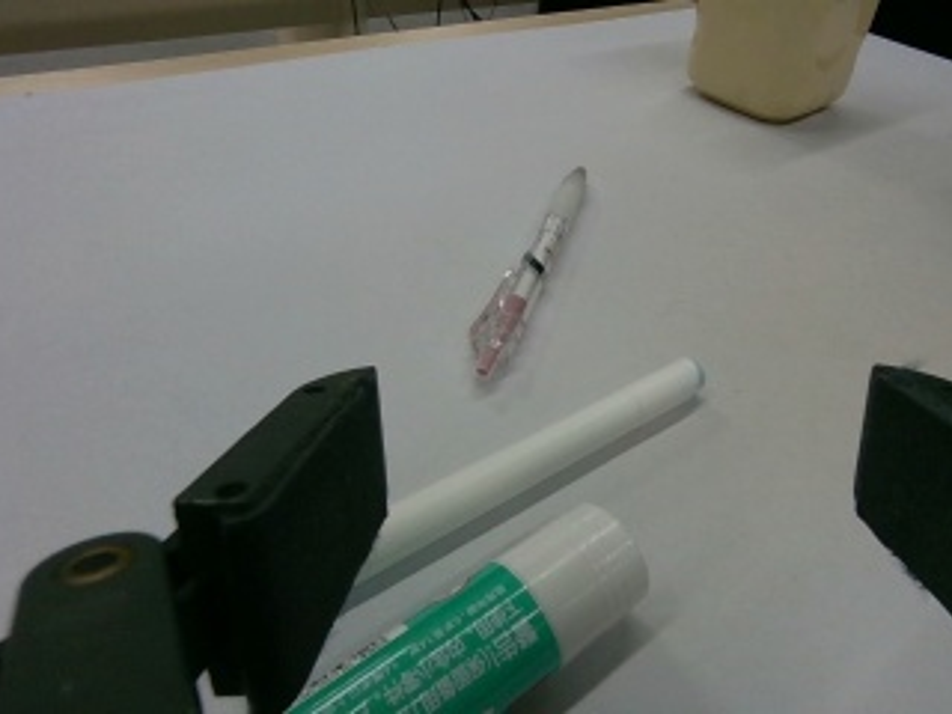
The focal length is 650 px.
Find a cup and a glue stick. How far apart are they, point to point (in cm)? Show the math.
Cup: at (774, 52), depth ≈ 36.1 cm
Glue stick: at (486, 644), depth ≈ 11.8 cm
Offset in the image plane ≈ 25.9 cm
Depth offset = 36.1 − 11.8 = 24.3 cm
Distance = √(offset in the image plane² + depth offset²) = √(25.9² + 24.3²) = 35.5 cm
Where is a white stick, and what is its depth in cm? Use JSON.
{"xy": [423, 516], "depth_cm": 15.6}
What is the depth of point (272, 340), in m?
0.209
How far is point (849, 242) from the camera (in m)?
0.291
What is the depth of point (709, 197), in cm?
31.0
